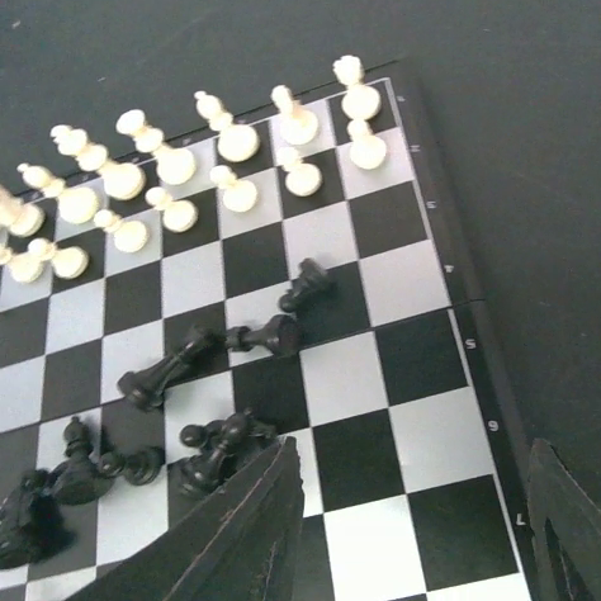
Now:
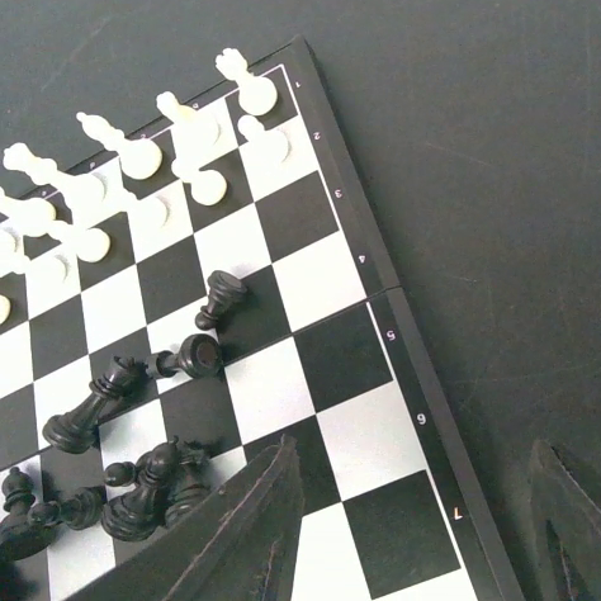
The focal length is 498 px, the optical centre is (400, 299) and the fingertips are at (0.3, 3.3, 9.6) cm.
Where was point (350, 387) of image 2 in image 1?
[426, 386]
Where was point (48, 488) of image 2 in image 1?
[105, 441]
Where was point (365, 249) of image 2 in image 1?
[454, 260]
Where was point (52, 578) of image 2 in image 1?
[100, 531]
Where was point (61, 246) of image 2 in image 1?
[147, 212]
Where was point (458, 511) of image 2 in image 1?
[521, 517]
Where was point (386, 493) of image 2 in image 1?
[451, 492]
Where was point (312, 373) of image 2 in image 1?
[389, 368]
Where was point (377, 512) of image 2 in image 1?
[440, 509]
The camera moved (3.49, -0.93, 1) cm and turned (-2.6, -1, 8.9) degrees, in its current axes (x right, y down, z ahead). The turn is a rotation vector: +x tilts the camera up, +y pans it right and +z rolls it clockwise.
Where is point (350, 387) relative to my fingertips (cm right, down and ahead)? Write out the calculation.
In image 1: (426, 386)
Lens distortion: small
With the camera's turn undone = (426, 386) rotated by (2.6, 1, -8.9) degrees = (446, 357)
Disparity in x = 446 - 350 = 96 px
Pixels from centre = 446 - 400 = 46 px
Depth = (focal length * move right - pixels from centre * move ahead) / disparity = (498 * 3.49 - 46 * 1) / 96 = (1738.02 - 46) / 96 = 1692.02 / 96 = 17.6 cm
Right of the camera = (x - centre x) * depth / focal length = (350 - 400) * 17.6 / 498 = -1.8 cm
Down from the camera = (y - centre y) * depth / focal length = (387 - 299) * 17.6 / 498 = 3.1 cm
Offset = (right, down, depth) - fingertips = (-1.8, 3.1, 17.6) - (0.3, 3.3, 9.6) = (-2.1, -0.2, 8.0) cm
Would the fingertips close on that exact spot? no
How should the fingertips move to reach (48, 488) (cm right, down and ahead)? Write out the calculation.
In image 1: (105, 441)
Lens distortion: small
With the camera's turn undone = (105, 441) rotated by (2.6, 1, -8.9) degrees = (144, 458)
Disparity in x = 144 - 48 = 96 px
Pixels from centre = 144 - 400 = -256 px
Depth = (focal length * move right - pixels from centre * move ahead) / disparity = (498 * 3.49 - (-256) * 1) / 96 = (1738.02 - (-256)) / 96 = 1994.02 / 96 = 20.8 cm
Right of the camera ~ -14.9 cm
Down from the camera ~ 8.0 cm
Offset = (right, down, depth) - fingertips = (-14.9, 8.0, 20.8) - (0.3, 3.3, 9.6) = (-15.2, 4.7, 11.2) cm
Would the fingertips close on that exact spot? no
